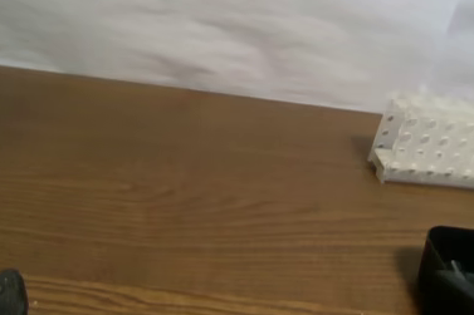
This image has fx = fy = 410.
### Which way must you shift to be aligned with the rack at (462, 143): left or right?
A: right B: left
A

### What's the approach distance from the fingertips to the rack?
A: 35.7 in B: 13.8 in C: 22.2 in D: 57.3 in
B

